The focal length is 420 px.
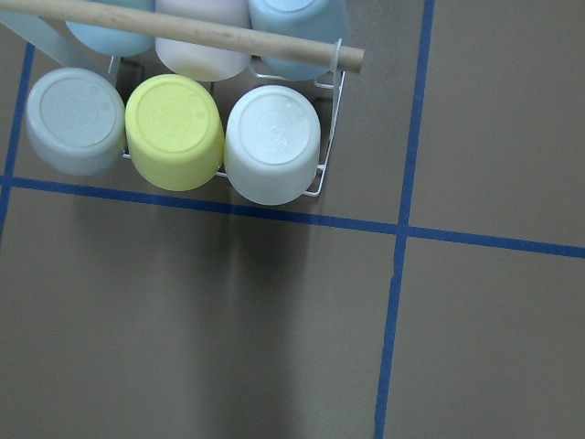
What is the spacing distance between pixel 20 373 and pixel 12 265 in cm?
10.7

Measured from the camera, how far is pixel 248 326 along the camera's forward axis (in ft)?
1.34

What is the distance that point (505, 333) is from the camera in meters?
0.39

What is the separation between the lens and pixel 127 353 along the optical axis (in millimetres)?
412

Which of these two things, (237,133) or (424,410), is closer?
(237,133)

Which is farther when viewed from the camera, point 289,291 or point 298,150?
point 289,291

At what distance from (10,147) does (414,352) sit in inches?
17.73

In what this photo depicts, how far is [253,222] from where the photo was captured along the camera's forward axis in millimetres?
412

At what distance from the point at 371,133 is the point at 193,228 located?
197 millimetres

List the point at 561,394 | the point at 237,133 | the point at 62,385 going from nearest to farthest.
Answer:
the point at 237,133 → the point at 561,394 → the point at 62,385

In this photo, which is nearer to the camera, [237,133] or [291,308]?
[237,133]

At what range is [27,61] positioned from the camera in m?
0.43

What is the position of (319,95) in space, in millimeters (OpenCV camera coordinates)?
(25, -120, 415)

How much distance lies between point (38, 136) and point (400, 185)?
300 mm

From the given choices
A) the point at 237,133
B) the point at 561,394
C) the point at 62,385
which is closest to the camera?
the point at 237,133

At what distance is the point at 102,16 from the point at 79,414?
0.36 meters

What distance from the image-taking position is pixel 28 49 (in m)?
0.44

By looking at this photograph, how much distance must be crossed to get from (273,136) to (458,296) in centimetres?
24.9

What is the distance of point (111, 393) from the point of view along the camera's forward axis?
41.0 cm

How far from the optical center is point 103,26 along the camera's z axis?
0.843 feet

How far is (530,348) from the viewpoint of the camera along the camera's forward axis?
0.39 metres

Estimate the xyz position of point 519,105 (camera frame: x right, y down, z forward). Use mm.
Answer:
(217, -108, 405)

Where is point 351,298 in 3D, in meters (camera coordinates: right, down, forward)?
(0.055, 0.077, 0.403)
